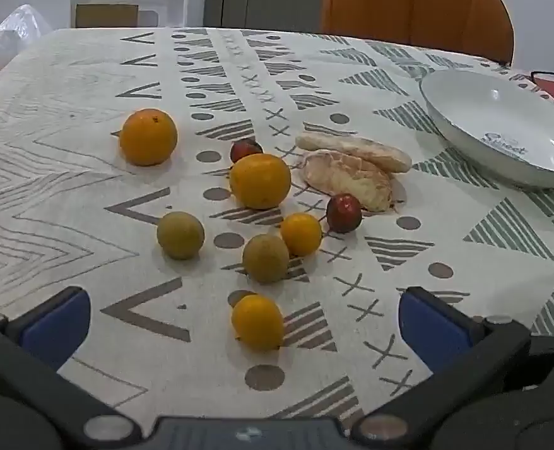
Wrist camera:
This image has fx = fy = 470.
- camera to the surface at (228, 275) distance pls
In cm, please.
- 25.9 cm
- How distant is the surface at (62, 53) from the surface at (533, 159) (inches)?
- 20.7 in
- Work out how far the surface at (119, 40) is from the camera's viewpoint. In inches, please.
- 20.7 in
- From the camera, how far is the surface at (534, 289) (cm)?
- 27.8 cm
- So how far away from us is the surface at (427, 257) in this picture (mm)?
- 292 mm
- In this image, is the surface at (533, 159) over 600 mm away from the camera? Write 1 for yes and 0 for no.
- 0
